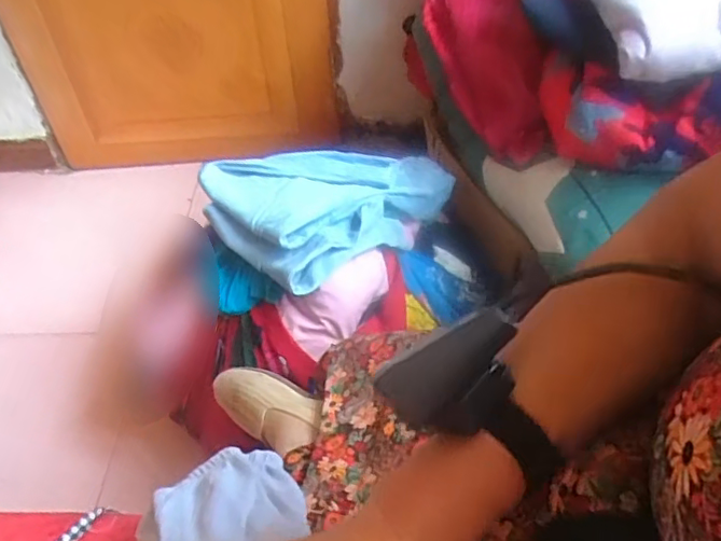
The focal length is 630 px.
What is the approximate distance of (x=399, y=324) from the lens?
0.918 meters

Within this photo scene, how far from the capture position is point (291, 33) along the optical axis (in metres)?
1.499

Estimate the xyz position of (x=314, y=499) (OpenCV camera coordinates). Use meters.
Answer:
(-0.037, 0.181, 0.495)

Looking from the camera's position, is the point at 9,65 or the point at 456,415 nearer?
the point at 456,415

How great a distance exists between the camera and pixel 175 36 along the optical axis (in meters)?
1.512

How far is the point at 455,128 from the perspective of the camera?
109.8 cm

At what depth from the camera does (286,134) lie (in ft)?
5.550

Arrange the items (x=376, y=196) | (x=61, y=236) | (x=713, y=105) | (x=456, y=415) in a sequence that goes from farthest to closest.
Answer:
1. (x=61, y=236)
2. (x=376, y=196)
3. (x=713, y=105)
4. (x=456, y=415)

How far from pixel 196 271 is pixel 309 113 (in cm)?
83.3

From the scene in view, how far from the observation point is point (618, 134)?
2.456 ft

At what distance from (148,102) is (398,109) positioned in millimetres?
649

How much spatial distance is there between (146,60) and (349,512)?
137.7 cm

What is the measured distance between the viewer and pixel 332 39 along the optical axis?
1.488 m

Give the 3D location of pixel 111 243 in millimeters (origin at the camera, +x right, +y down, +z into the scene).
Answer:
(-619, -68, 1542)

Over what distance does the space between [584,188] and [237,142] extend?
1.122 meters

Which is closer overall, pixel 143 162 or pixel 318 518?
pixel 318 518

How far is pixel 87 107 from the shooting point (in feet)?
5.338

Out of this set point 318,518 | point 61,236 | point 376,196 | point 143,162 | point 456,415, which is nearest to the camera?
point 456,415

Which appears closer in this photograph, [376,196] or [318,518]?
[318,518]

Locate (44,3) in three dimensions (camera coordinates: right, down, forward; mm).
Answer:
(-744, -628, 1454)

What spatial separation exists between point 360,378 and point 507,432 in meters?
0.346

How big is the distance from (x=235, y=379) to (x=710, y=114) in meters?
0.596

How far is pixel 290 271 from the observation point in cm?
76.3
